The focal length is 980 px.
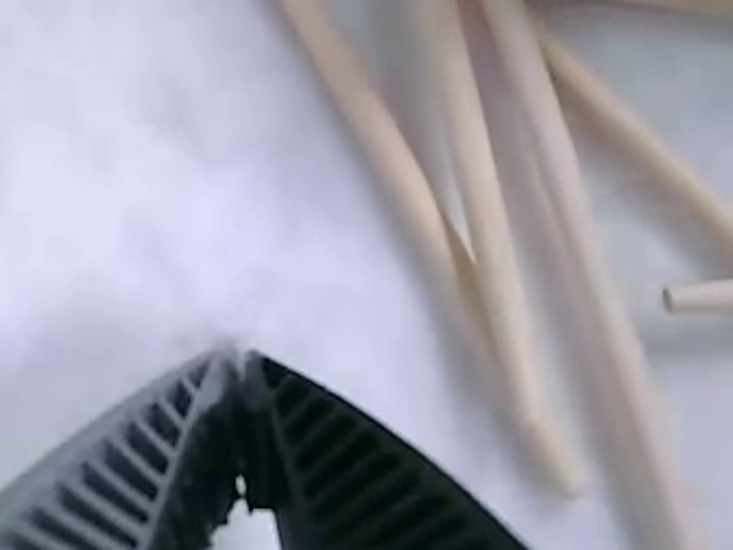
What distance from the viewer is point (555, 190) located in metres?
0.137

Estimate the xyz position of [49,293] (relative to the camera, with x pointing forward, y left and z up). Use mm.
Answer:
(137, 45, -3)

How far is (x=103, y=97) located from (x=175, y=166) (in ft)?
0.049

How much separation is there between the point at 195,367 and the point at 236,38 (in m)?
0.049

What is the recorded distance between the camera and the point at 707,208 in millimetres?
138

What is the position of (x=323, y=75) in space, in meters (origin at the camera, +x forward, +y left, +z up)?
(0.140, 0.006, 0.029)

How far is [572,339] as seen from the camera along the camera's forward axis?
0.138 metres

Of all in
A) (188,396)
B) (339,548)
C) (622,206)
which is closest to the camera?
(339,548)

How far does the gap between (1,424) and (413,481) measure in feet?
0.208

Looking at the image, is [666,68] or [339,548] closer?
[339,548]

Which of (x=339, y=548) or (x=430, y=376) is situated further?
(x=430, y=376)

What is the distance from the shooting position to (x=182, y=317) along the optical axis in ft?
0.450

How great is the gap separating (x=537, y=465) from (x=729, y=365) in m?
0.029

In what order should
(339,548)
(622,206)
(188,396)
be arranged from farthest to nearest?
(622,206) → (188,396) → (339,548)

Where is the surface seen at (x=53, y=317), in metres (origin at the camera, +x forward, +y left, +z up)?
(0.137, 0.044, -0.006)

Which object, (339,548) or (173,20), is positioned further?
(173,20)

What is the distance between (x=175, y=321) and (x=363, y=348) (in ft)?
0.087

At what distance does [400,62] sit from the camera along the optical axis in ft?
0.462

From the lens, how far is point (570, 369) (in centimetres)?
13.7

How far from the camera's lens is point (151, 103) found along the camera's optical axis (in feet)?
0.459

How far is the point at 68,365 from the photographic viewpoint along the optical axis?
0.447ft

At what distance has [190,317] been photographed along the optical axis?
13.7 centimetres
